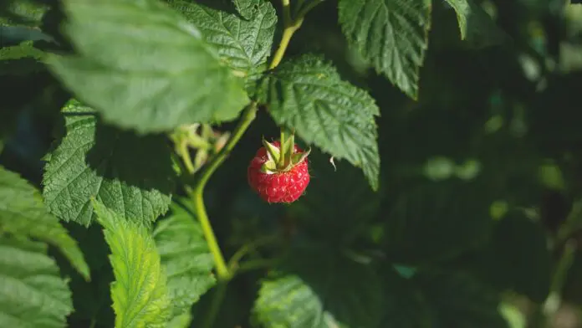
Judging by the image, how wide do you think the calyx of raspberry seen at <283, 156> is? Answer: approx. 1.6 cm
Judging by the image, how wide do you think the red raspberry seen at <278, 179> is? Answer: approx. 1.9 cm
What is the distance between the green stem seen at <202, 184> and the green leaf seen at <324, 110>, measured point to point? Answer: approx. 6.0 cm
